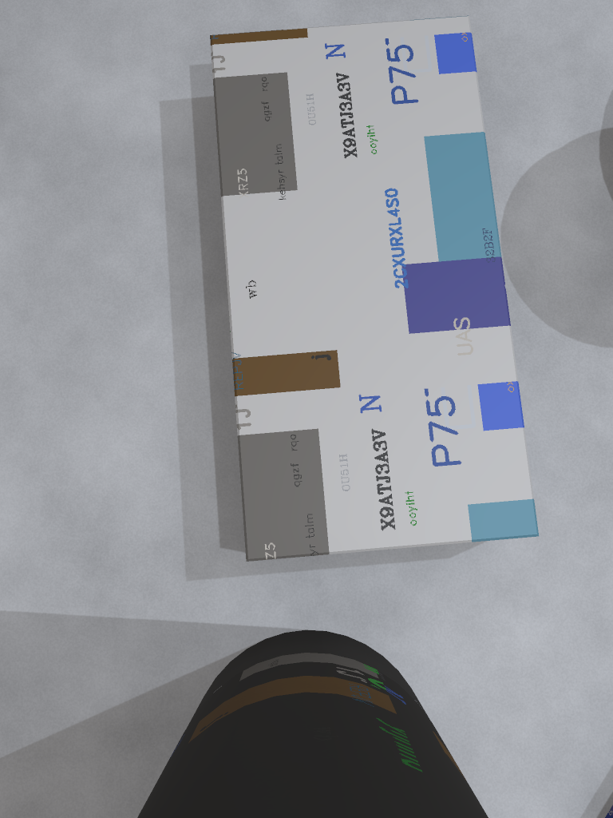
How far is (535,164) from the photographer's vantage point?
27.5 cm

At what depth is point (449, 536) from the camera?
216mm

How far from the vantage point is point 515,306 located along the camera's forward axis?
26.6 centimetres

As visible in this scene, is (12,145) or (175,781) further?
(12,145)

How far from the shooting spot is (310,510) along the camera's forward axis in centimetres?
21.8

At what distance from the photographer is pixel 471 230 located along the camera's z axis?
232 millimetres

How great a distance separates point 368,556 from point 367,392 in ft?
0.221

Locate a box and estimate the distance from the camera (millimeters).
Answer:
[366, 292], 229 millimeters

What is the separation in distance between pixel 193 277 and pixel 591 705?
221mm

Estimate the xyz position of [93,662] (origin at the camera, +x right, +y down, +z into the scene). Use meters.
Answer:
(-0.079, 0.094, 0.246)

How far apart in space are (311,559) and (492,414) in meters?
0.086

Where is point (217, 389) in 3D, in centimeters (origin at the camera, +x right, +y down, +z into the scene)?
(-3.5, -0.8, 26.1)

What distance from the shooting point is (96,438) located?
258mm

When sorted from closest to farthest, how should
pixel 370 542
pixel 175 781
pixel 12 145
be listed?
1. pixel 175 781
2. pixel 370 542
3. pixel 12 145

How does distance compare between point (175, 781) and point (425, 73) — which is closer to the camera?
point (175, 781)

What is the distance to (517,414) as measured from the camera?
22.2 cm

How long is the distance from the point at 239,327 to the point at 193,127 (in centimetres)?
10.5

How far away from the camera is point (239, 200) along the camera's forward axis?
23.4 cm
